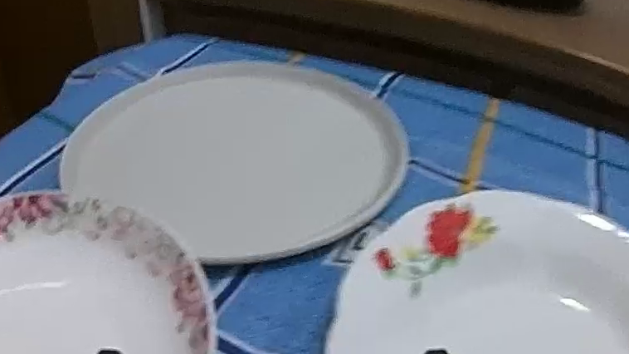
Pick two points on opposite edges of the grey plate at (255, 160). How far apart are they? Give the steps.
Real span: about 20.1 cm
Edge pixels: (60, 162), (406, 162)
Span in the image = 406 - 60 = 346 px
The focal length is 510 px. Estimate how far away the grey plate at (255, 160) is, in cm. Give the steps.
Depth = focal length * real span / span in the image = 510 * 20.1 / 346 = 29.6 cm
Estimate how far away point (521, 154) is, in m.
0.29
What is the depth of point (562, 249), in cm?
20.8
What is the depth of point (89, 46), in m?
0.47
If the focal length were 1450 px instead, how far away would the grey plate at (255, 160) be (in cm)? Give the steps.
Depth = focal length * real span / span in the image = 1450 * 20.1 / 346 = 84.2 cm
